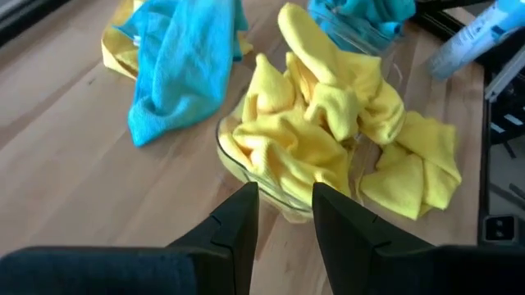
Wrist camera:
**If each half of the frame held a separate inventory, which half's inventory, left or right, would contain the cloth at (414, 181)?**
right

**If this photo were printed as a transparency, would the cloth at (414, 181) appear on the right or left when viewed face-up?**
right

